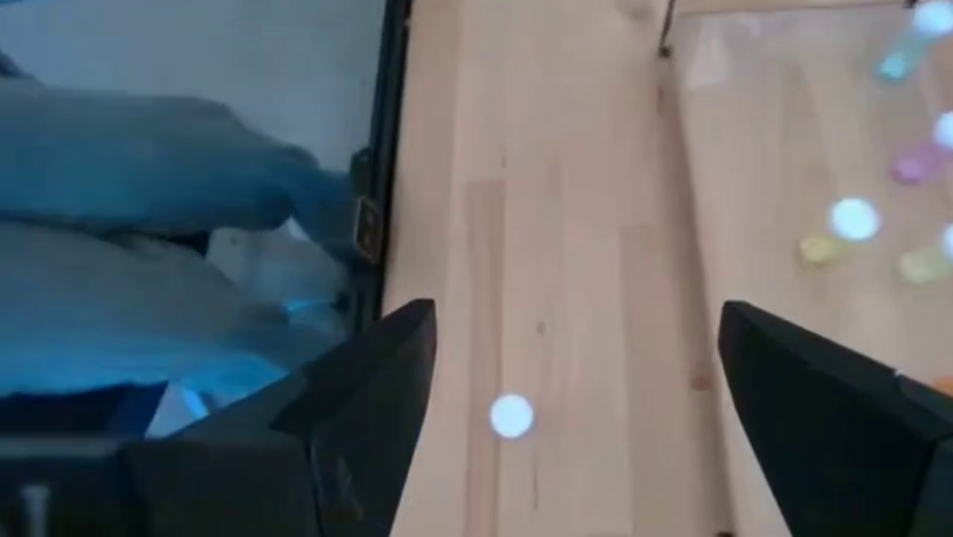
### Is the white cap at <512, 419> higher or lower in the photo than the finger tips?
lower

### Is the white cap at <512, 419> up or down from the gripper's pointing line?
down

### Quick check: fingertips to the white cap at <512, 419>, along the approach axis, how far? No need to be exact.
22 cm

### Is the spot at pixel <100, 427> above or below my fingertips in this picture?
below

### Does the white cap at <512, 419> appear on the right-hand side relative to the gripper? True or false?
false

